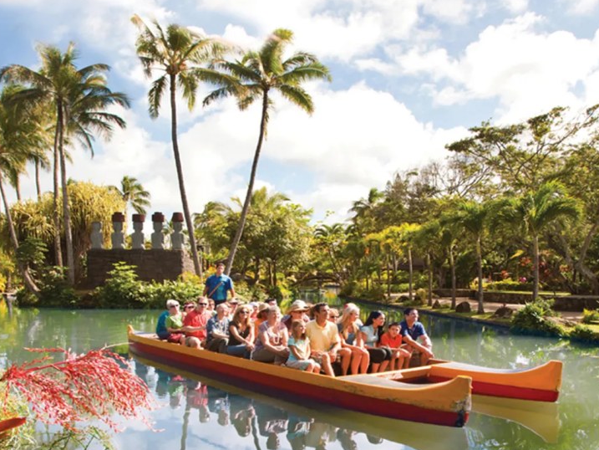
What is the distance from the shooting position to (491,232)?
18230 millimetres

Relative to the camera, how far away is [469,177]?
27.2 m

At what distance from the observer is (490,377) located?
7.84 metres

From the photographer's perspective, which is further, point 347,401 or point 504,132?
point 504,132

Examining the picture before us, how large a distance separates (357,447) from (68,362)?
4.45m

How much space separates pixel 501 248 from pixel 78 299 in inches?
834

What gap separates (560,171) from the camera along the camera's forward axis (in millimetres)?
20757

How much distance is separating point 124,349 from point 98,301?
11.6 meters

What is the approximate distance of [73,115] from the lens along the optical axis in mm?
24682

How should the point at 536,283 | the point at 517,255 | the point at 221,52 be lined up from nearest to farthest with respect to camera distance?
the point at 536,283
the point at 221,52
the point at 517,255

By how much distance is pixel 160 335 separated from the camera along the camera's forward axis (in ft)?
36.3

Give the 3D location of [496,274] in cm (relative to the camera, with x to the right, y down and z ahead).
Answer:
(1106, 279, 3239)

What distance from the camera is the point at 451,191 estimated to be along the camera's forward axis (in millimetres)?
30988

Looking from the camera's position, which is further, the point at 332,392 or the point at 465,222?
the point at 465,222

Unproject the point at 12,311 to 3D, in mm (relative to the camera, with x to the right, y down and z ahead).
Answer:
(-11539, 3475, 23125)

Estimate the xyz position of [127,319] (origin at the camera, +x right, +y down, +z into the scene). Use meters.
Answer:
(-5.81, 3.18, 19.45)

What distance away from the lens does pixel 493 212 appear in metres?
17.4

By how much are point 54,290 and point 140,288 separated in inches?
177

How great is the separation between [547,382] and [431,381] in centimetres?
152

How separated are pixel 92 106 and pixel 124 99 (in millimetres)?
1379

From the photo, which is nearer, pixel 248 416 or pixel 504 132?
pixel 248 416

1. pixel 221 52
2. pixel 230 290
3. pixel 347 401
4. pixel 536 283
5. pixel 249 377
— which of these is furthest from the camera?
pixel 221 52

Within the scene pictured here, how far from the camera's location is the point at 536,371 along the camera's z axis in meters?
7.45
